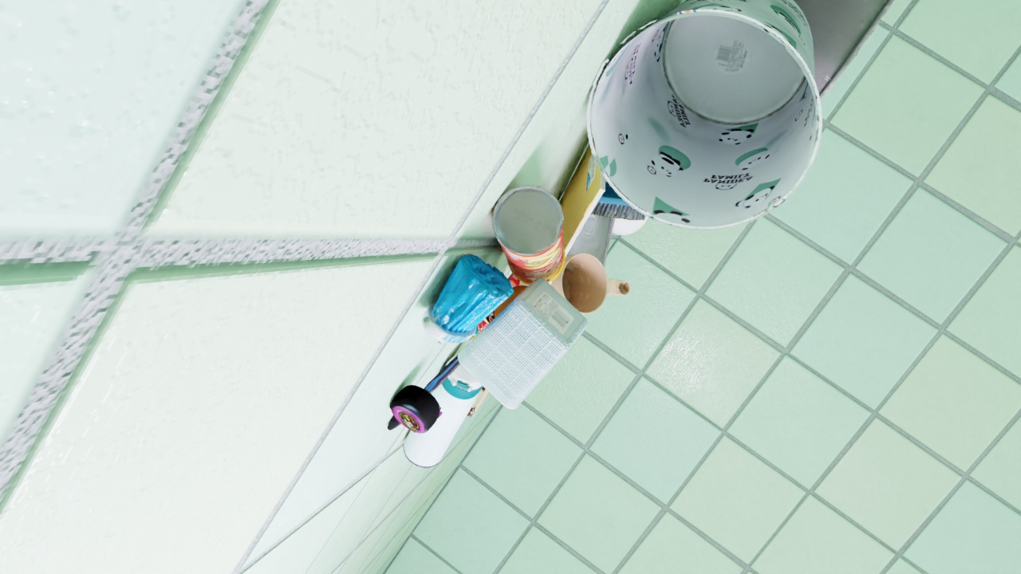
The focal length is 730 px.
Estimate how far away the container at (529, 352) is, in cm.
81.8
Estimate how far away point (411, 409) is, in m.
0.849
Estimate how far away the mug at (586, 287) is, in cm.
105.2
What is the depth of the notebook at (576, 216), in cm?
94.2
